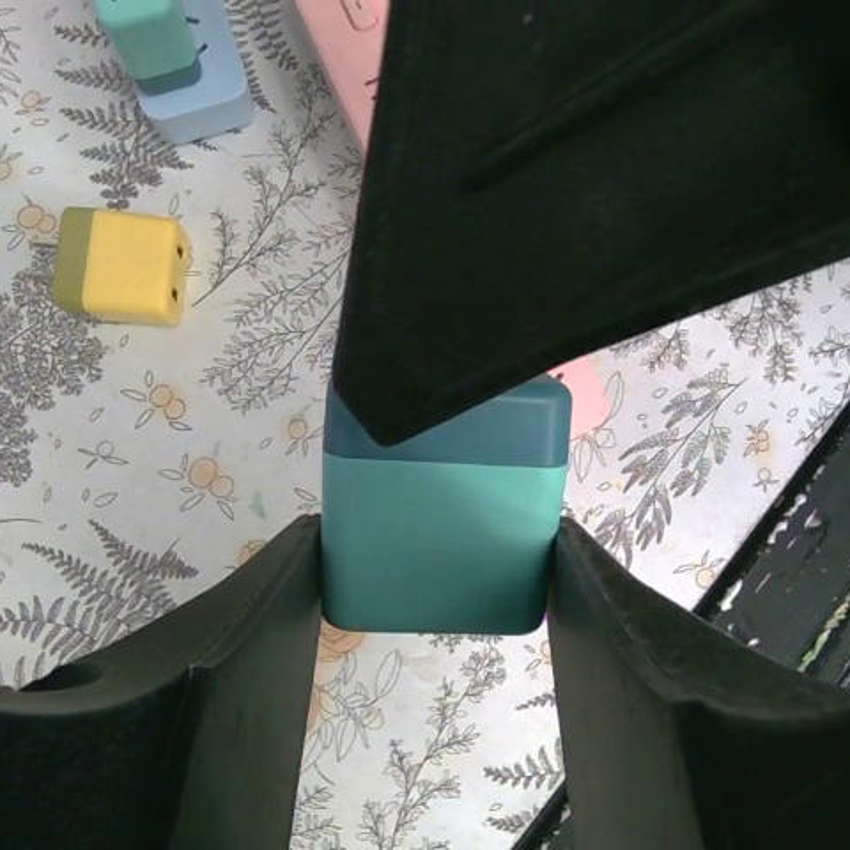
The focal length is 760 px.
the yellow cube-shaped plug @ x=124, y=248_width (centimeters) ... 4.7
